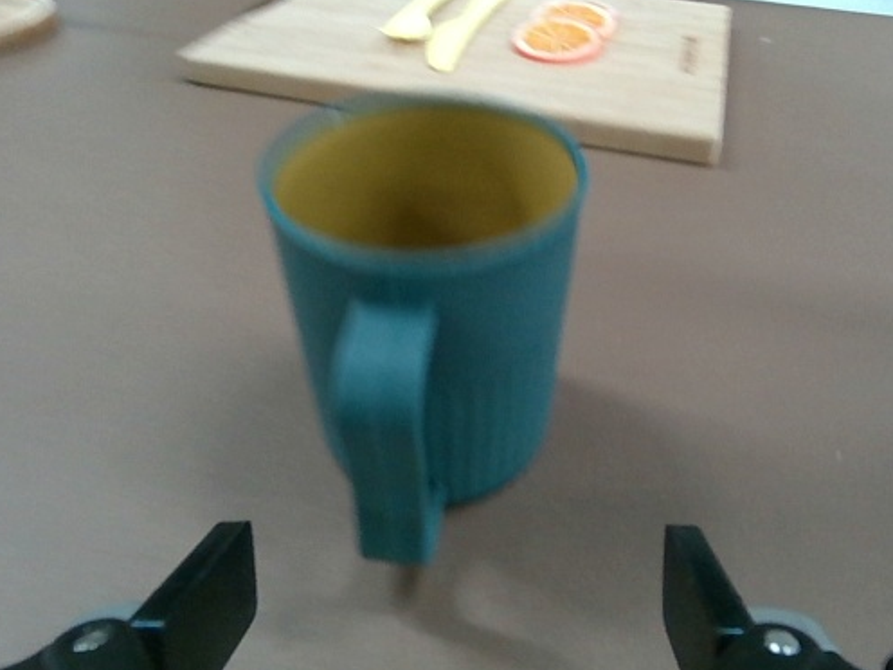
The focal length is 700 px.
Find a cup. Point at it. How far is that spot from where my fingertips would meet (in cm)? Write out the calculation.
Where the fingertips would meet: pixel (458, 565), depth ≈ 16.4 cm
Cup: pixel (425, 330), depth ≈ 14.7 cm
Forward = object depth − fingertip depth = 14.7 − 16.4 = -1.7 cm
Right of the fingertips ≈ -0.6 cm
Down from the fingertips ≈ -5.6 cm
Total distance = √(forward² + right² + down²) = √((-1.7)² + (-0.6)² + (-5.6)²) = 5.9 cm
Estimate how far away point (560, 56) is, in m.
0.44
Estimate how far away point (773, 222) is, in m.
0.34
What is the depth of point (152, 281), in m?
0.29
